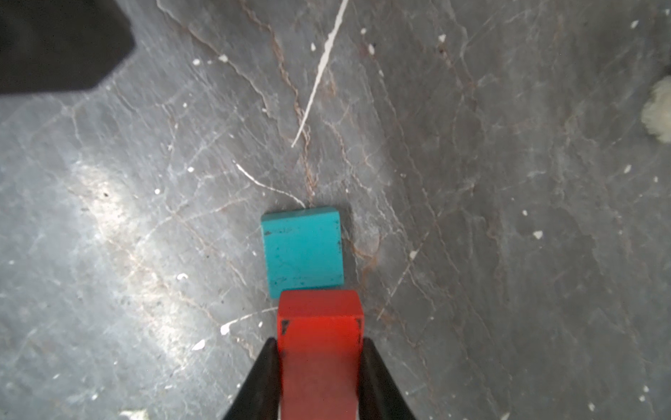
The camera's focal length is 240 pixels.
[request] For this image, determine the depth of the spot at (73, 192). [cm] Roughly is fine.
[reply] Somewhere near 8 centimeters.
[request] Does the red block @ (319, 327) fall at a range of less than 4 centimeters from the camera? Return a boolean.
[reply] false
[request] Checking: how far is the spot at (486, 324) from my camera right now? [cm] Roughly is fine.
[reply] About 14 centimeters.
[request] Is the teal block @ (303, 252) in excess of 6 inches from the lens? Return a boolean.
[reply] false
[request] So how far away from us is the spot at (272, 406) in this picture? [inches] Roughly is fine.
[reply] It's about 3 inches away.
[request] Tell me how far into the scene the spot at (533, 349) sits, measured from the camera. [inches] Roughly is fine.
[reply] The spot at (533, 349) sits about 6 inches away.
